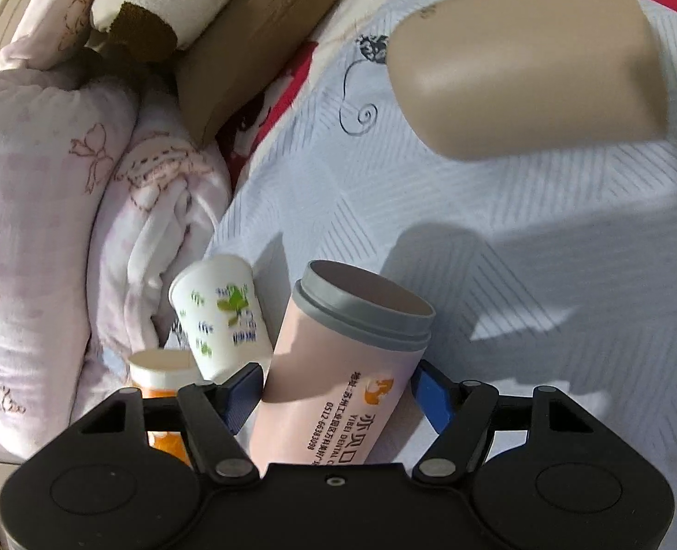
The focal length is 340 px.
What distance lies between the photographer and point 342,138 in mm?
220

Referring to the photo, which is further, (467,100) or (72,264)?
(72,264)

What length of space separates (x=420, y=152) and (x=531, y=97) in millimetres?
87

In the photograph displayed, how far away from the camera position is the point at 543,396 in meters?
0.079

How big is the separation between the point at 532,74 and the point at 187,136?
0.343m

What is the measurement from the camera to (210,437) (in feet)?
0.214

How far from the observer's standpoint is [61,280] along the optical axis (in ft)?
0.863

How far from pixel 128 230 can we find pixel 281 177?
0.485ft

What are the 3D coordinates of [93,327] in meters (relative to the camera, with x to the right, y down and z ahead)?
(-0.291, 0.058, 0.330)

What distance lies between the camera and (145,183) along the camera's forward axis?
0.265 meters

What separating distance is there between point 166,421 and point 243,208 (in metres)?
0.217

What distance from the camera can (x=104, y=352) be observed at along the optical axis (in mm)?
347

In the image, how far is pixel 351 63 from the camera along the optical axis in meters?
0.227

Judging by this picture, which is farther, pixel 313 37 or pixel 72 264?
pixel 313 37

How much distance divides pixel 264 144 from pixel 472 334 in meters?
0.248

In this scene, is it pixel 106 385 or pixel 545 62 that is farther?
pixel 106 385

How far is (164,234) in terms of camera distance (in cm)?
28.2

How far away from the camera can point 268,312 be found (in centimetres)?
24.0

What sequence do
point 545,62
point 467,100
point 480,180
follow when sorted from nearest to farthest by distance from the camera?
point 545,62, point 467,100, point 480,180

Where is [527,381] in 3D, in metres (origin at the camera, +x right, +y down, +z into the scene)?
(0.076, 0.042, 0.119)

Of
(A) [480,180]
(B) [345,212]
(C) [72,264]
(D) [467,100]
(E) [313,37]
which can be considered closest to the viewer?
(D) [467,100]

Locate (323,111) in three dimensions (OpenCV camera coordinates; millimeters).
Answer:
(-11, -123, 239)

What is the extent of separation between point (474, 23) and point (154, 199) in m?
0.273
